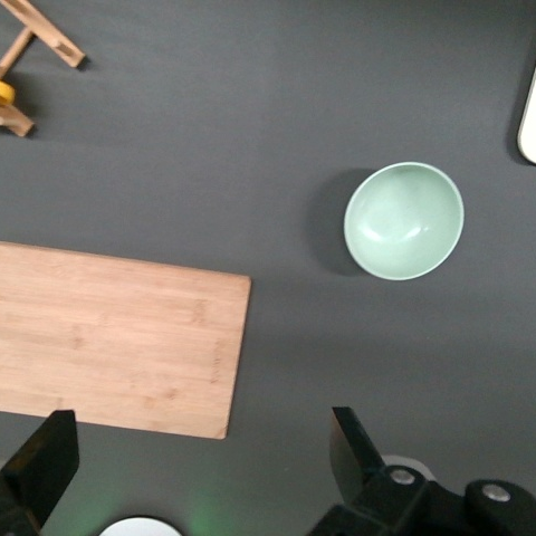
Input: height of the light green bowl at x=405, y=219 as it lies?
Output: around 4.9 centimetres
